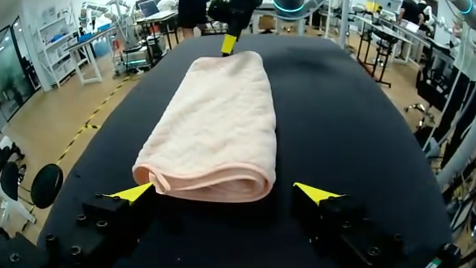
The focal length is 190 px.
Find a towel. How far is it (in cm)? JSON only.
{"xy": [214, 130], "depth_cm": 24.4}
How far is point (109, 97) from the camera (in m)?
1.867
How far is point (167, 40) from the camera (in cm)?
266.3
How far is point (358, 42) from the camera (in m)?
3.081
